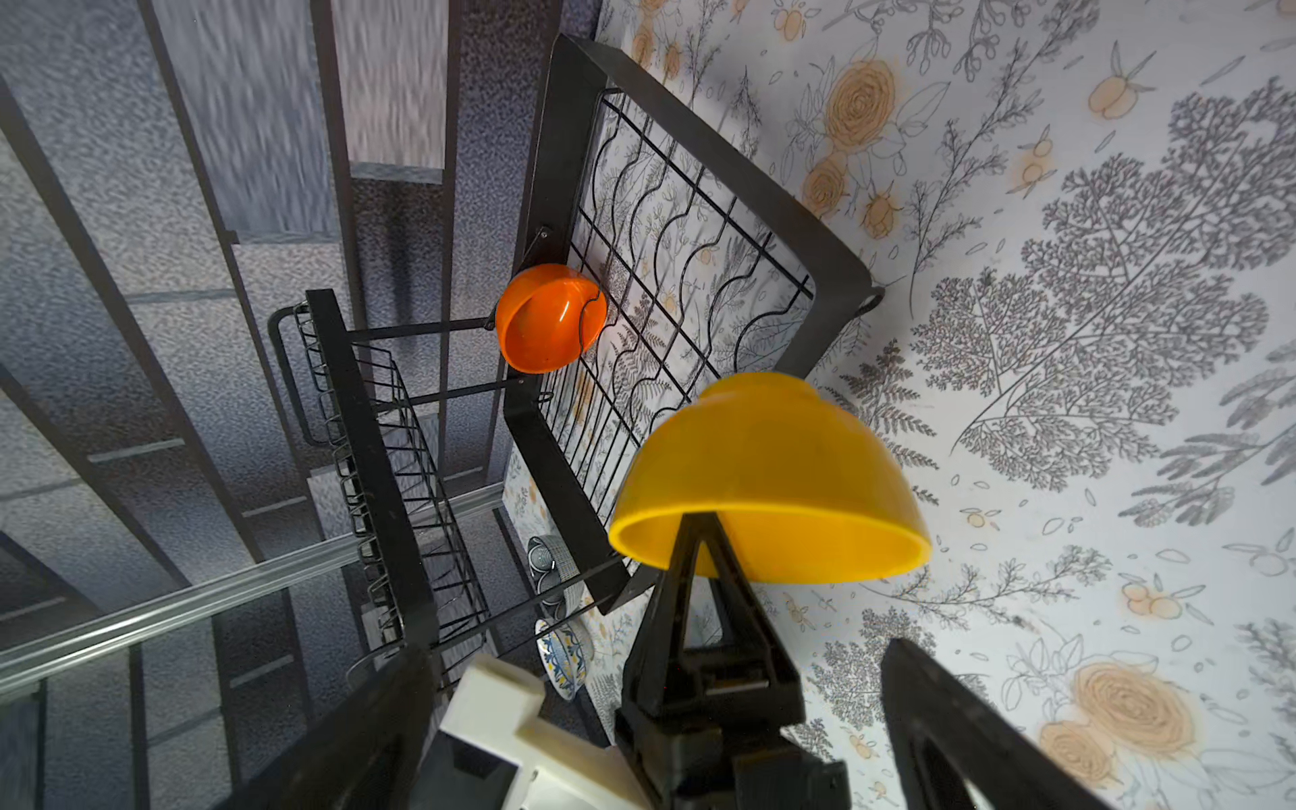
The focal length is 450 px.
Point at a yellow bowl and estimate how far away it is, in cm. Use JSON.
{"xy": [763, 457], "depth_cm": 14.8}
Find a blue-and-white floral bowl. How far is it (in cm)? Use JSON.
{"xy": [564, 645], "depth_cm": 66.0}
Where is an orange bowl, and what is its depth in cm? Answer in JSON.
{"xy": [551, 313], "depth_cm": 47.1}
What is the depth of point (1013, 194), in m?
0.206
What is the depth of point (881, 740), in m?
0.323
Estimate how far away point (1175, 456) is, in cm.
18.4
